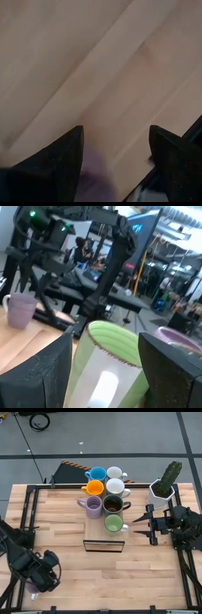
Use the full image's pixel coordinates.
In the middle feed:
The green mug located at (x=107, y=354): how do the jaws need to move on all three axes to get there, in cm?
right by 0.5 cm, down by 3.7 cm and forward by 3.6 cm

